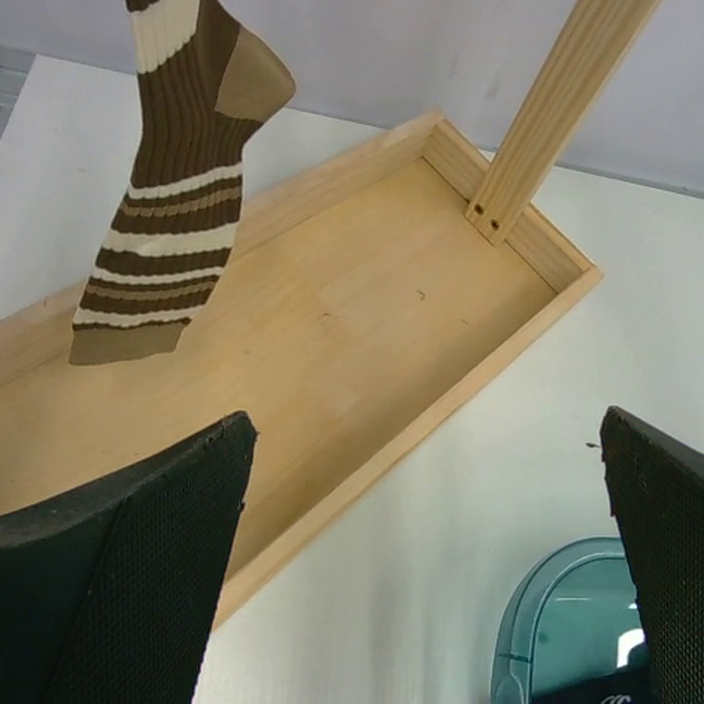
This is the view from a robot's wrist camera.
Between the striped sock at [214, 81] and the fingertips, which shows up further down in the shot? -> the fingertips
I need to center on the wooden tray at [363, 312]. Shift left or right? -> left
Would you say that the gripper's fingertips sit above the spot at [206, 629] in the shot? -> yes
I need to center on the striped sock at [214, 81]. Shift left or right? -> left
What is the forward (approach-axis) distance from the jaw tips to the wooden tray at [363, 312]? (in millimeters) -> 265
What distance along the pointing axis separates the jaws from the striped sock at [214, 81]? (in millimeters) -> 171
